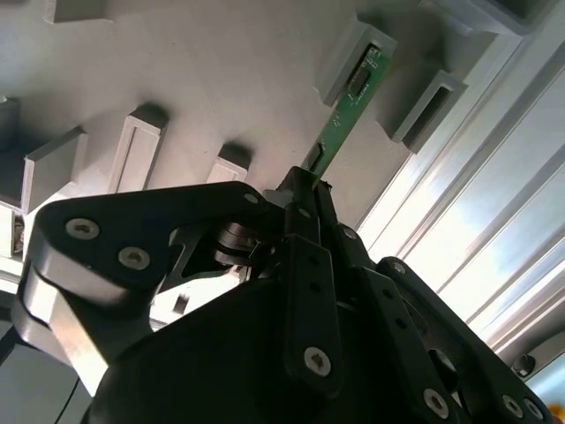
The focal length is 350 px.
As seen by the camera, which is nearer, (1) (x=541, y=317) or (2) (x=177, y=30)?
(2) (x=177, y=30)

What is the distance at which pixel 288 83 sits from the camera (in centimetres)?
16.9

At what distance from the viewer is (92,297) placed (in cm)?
6.9

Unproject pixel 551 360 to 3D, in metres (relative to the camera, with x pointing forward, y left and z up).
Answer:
(0.235, -0.183, -0.103)

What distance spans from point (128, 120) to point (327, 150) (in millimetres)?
98

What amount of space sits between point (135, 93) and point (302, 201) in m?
0.11

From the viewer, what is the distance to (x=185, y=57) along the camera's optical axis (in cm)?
16.4

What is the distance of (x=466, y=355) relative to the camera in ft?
0.31

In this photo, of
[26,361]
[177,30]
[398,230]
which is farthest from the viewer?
[26,361]

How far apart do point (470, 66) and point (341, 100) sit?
69 mm

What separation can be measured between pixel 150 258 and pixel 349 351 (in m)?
0.05

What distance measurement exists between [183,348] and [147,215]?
0.120 feet

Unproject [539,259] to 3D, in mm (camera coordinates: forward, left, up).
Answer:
(228, -170, -33)

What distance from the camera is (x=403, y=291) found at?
114 mm

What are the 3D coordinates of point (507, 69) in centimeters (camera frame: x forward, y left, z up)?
(16.7, -10.9, 6.8)

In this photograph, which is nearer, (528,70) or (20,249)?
(528,70)

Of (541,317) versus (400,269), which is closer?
(400,269)

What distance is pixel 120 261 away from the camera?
7.1cm

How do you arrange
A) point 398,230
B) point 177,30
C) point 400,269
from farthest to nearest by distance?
point 398,230, point 177,30, point 400,269

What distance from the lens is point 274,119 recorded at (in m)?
0.18

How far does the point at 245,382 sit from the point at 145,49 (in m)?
0.16

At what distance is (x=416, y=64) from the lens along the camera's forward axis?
164 millimetres

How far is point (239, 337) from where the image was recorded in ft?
0.23
